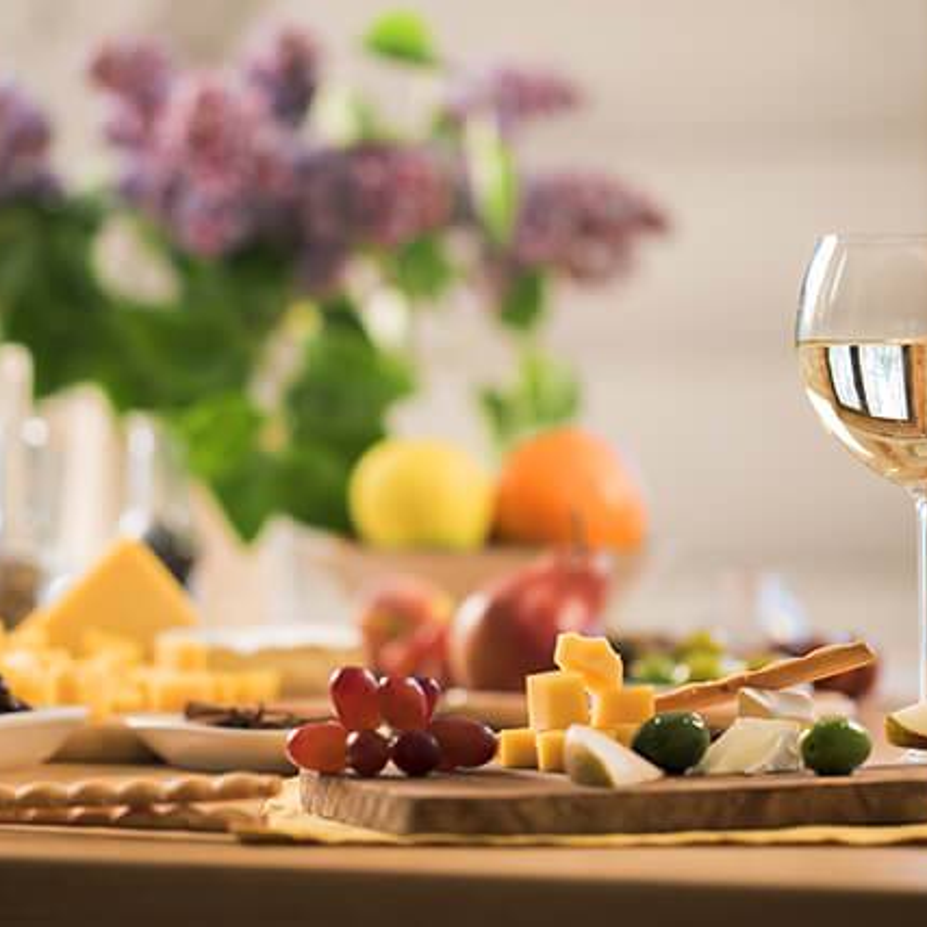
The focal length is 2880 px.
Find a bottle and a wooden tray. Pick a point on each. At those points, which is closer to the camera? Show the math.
Bottle: at (9, 493), depth ≈ 181.4 cm
Wooden tray: at (704, 795), depth ≈ 106.0 cm
Depths: 106.0 < 181.4
Closer to the camera: wooden tray
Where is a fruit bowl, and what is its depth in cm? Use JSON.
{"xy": [448, 565], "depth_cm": 190.4}
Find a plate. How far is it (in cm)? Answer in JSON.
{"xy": [211, 745], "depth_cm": 122.3}
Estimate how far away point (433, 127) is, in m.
2.17
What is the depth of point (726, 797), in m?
1.06
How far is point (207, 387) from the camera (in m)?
2.08
